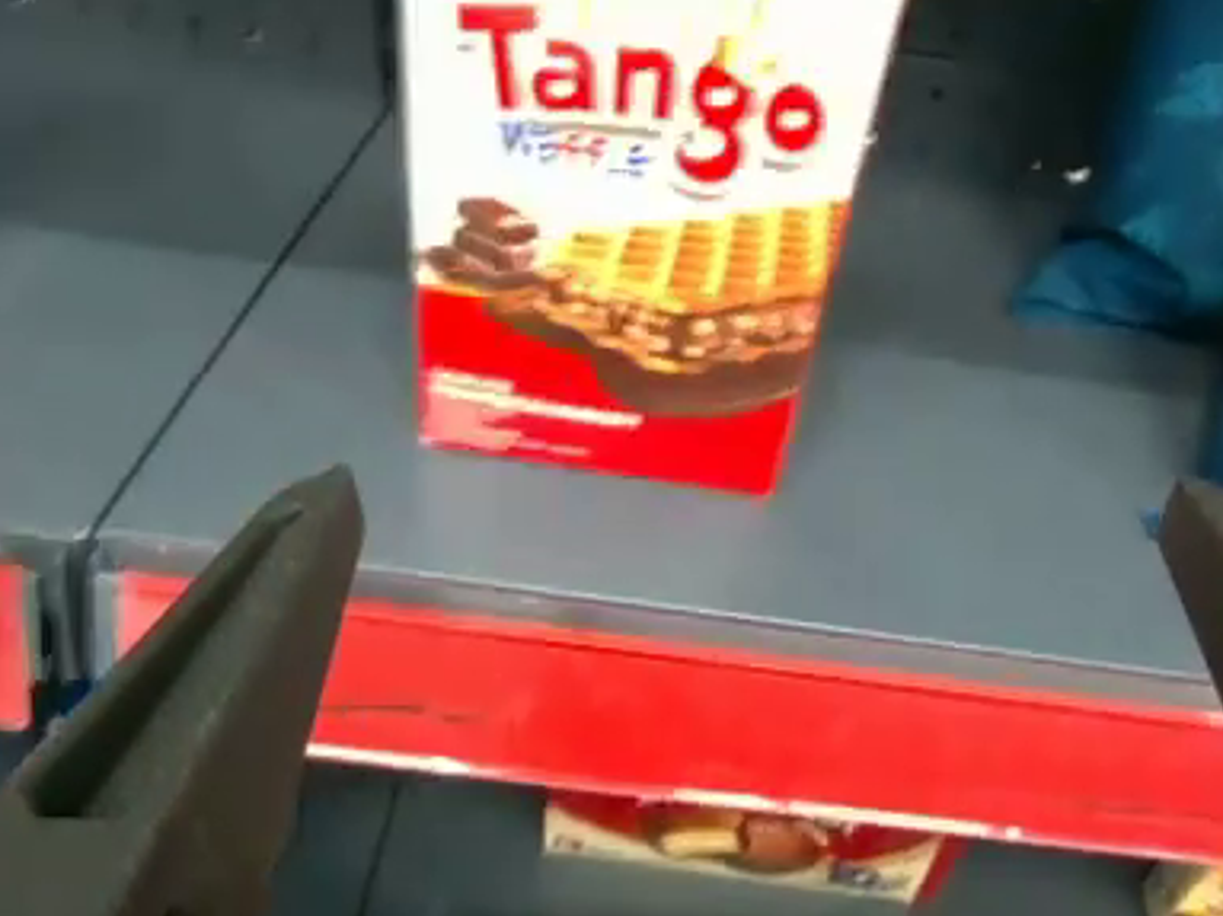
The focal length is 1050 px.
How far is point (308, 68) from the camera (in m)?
0.439
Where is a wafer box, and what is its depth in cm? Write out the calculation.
Location: (633, 225)
Opposite edges: (410, 229), (844, 229)
Apparent size = 844 − 410 = 434 px
Actual size ≈ 9.8 cm
Distance from the camera = focal length × actual size ÷ apparent size = 1050 × 9.8 ÷ 434 = 23.7 cm
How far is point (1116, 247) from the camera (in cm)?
37.4
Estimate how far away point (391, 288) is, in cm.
33.5
